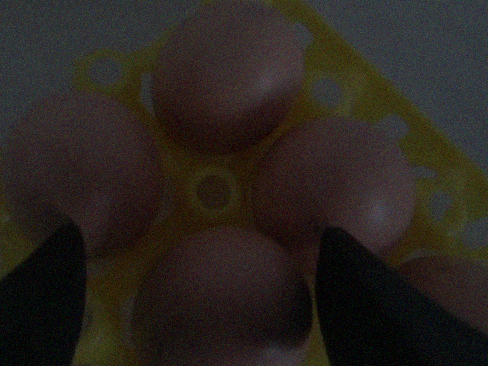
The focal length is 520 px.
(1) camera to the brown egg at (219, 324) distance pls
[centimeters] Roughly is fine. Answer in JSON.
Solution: {"result_cm": 11}
